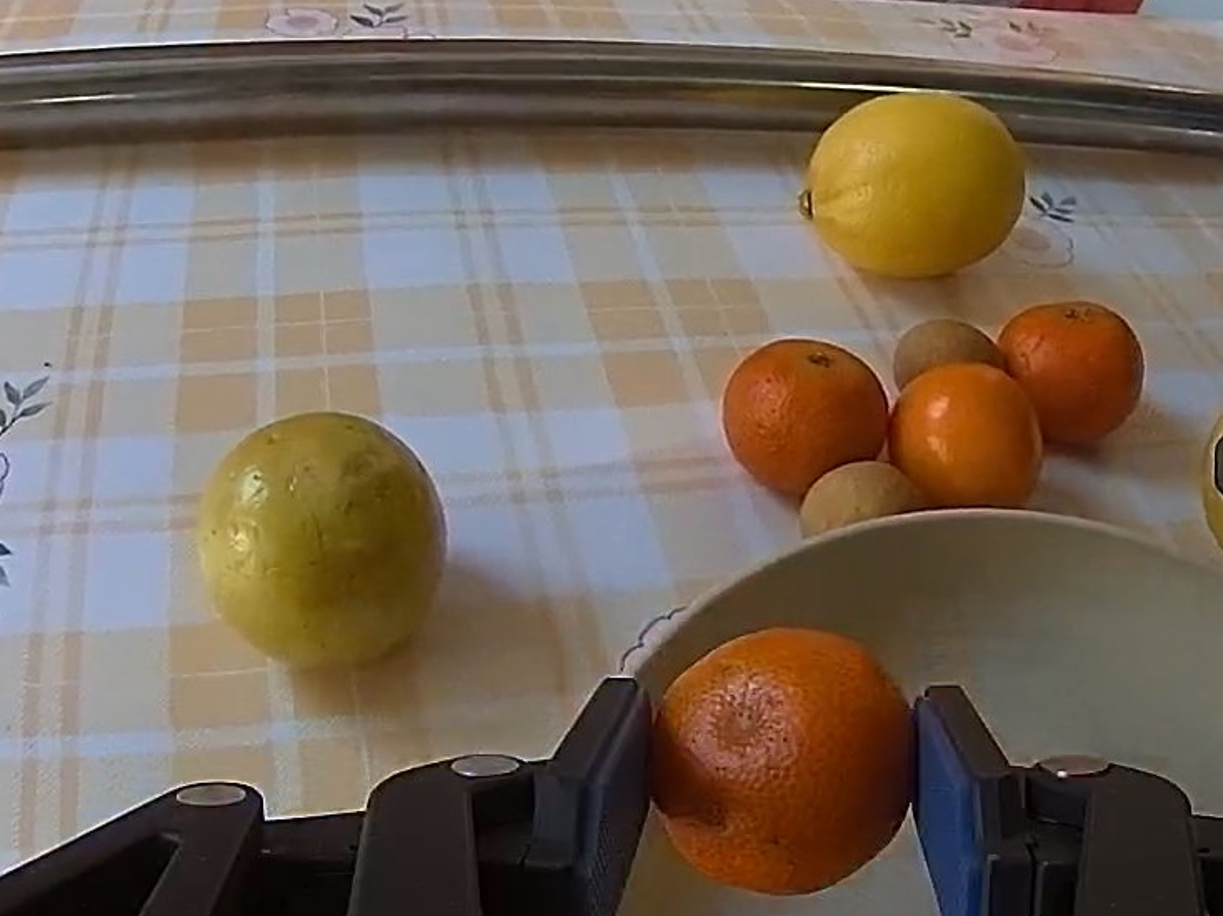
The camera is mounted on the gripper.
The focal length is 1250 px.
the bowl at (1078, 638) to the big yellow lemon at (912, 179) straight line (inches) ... 5
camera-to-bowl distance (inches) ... 10
